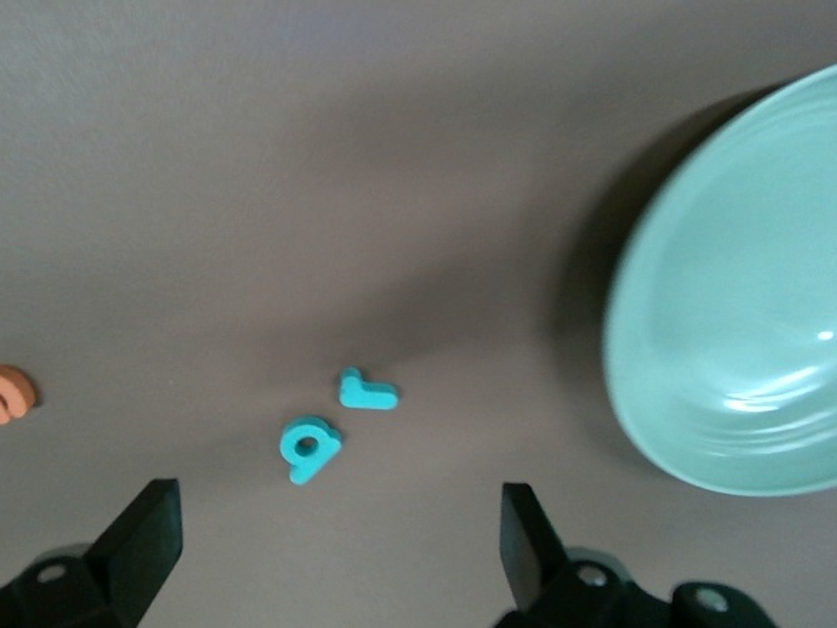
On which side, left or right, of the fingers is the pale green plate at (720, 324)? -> The answer is right.
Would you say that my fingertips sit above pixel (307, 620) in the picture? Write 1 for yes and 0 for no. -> 1.
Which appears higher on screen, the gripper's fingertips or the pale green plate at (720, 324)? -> In the frame, the pale green plate at (720, 324) appears higher than the gripper's fingertips.
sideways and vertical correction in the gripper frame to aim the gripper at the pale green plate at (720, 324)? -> Move the gripper 16.7 cm to the right and 3.5 cm up.
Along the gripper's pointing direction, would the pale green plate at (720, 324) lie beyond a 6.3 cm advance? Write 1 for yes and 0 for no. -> 1
